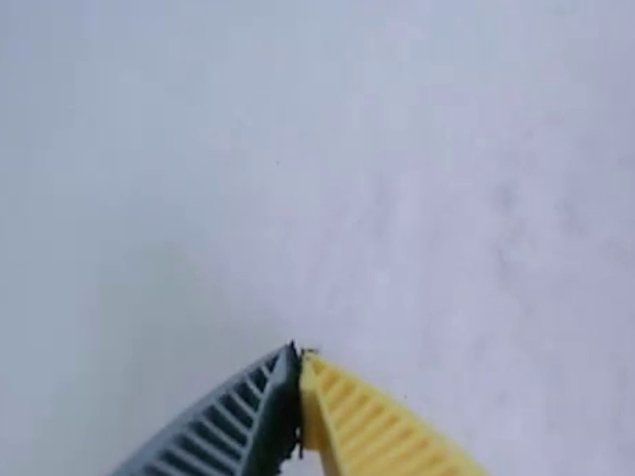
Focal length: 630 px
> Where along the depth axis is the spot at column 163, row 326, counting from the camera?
about 9.3 inches
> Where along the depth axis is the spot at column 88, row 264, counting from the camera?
about 10.3 inches
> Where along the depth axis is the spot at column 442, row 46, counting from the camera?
about 10.3 inches
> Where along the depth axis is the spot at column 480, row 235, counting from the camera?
about 8.5 inches
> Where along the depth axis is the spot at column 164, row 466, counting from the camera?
about 3.6 inches
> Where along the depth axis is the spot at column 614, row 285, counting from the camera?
about 7.6 inches
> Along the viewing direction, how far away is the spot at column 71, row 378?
about 9.3 inches
